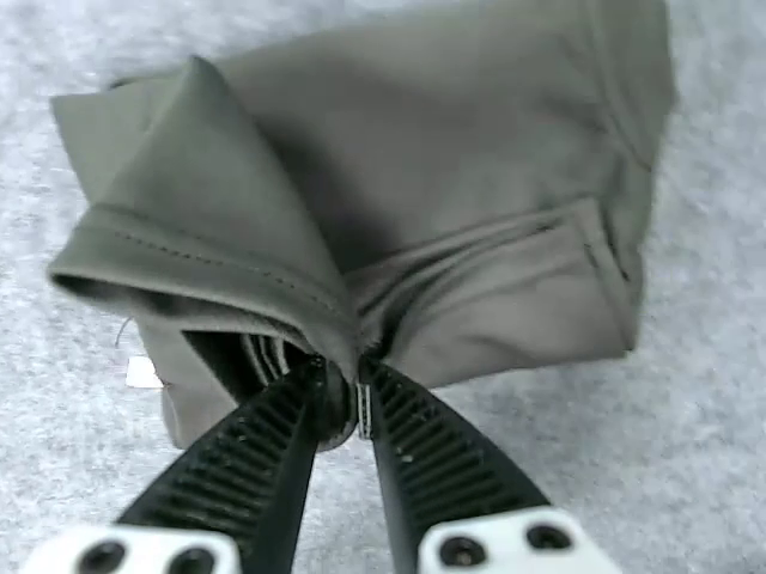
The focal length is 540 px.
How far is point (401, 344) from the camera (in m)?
0.212
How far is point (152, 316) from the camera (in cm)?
13.7
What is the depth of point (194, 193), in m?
0.138
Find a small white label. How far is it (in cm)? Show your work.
Position in the image: (141, 374)
Opposite edges: (144, 355), (144, 388)
Size in the image = 388 - 355 = 33 px
Actual size ~ 1.5 cm
Distance = focal length * actual size / size in the image = 540 * 1.5 / 33 = 24.5 cm
